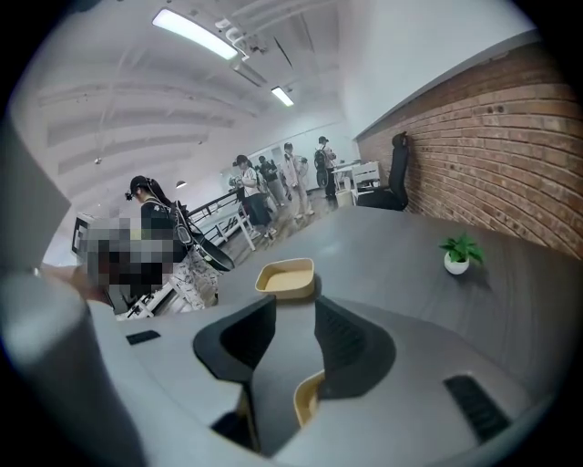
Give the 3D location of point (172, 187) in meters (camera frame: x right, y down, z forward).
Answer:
(-4.568, -1.546, 3.934)

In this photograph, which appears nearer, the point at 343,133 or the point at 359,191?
the point at 359,191

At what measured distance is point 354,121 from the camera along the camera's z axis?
8.684 feet

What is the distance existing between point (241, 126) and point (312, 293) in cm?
524.6

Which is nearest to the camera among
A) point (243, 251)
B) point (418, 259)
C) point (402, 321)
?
point (402, 321)

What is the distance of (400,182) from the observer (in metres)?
1.23

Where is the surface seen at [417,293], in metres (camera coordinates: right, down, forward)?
(0.264, 0.139, 0.224)

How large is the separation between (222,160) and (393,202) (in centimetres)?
489.5

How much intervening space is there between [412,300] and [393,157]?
5.778ft

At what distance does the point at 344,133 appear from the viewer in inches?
147.98

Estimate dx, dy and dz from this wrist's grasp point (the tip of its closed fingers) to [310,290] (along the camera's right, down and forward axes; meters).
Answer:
(0.042, 0.103, 0.224)

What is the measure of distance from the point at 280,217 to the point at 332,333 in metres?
3.49

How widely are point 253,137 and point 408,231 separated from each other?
4975 mm

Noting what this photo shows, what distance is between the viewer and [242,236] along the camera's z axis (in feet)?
9.99

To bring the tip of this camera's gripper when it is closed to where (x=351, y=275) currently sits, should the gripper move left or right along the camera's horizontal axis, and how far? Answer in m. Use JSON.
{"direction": "right", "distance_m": 0.155}

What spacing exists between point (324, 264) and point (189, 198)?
5591 millimetres

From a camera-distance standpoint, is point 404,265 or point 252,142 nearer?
point 404,265

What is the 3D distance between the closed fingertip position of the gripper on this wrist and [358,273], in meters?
0.30

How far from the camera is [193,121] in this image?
2711mm

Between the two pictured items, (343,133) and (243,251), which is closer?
(243,251)

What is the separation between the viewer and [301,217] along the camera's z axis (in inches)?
120.81

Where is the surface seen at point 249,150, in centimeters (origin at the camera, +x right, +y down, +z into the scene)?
(-156.7, -263.5, 406.0)

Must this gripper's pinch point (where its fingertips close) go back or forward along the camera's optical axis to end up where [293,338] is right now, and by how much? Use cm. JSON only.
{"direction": "forward", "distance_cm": 13.7}

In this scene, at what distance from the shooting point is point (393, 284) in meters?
0.27

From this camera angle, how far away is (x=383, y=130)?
1.64 meters

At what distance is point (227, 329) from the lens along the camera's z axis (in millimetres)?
52

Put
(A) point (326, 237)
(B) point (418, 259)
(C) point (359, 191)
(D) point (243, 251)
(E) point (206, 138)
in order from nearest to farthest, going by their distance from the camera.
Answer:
(B) point (418, 259), (A) point (326, 237), (C) point (359, 191), (D) point (243, 251), (E) point (206, 138)
